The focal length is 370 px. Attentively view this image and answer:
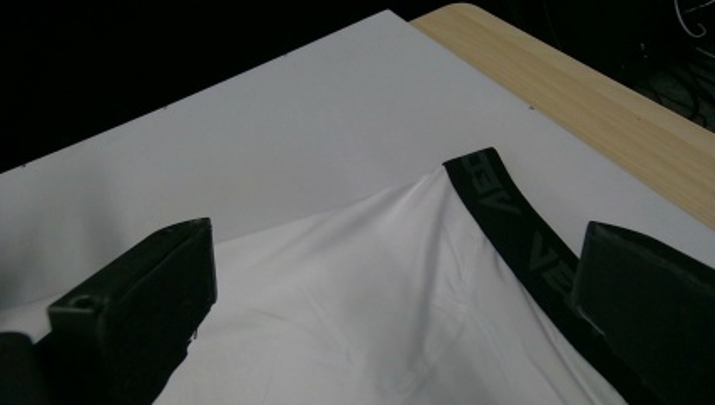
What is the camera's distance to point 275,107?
31.9 cm

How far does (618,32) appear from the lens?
1.052m

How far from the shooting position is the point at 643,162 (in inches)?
10.26

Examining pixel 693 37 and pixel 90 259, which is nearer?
pixel 90 259

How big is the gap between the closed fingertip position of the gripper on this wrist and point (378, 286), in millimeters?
103

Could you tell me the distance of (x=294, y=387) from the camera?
0.598 feet

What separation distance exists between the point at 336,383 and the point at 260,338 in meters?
0.049

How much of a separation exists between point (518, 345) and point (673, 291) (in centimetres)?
12.7

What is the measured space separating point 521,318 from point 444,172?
0.099 m

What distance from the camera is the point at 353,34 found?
0.372 metres

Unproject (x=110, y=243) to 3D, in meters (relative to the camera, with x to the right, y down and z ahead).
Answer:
(-0.171, 0.029, 0.253)

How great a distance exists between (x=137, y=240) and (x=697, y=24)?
1487mm

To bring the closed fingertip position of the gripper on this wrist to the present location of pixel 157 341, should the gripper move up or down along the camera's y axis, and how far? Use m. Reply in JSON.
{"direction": "down", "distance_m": 0.019}

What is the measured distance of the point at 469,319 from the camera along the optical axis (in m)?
0.189

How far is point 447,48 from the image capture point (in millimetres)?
372

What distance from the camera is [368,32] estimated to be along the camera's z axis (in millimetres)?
369

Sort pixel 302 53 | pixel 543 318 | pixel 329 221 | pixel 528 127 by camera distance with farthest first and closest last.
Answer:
1. pixel 302 53
2. pixel 528 127
3. pixel 329 221
4. pixel 543 318

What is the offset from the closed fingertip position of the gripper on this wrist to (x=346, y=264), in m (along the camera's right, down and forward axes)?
(-0.015, 0.030, 0.106)

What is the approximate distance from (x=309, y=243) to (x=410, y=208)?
68mm

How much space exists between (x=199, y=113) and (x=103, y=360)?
31.0 centimetres

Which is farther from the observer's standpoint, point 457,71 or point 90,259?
point 457,71

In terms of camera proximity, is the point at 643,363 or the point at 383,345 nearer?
the point at 643,363

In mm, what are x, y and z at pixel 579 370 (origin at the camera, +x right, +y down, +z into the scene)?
(102, 77, 166)

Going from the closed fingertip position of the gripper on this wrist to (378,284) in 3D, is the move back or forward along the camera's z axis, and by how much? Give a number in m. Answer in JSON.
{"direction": "forward", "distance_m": 0.096}

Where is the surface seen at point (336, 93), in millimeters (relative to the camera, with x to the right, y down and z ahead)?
(-18, -94, 318)

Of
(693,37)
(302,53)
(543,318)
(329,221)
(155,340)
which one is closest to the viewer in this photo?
(155,340)

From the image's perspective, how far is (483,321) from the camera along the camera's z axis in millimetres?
187
